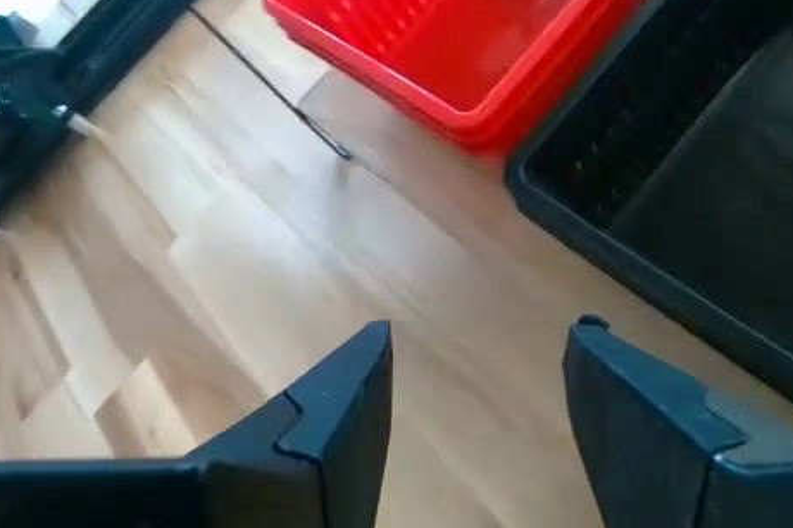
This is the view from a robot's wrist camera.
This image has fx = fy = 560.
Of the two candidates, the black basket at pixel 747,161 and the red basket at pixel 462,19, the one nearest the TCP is the black basket.
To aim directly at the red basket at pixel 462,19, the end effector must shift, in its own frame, up.
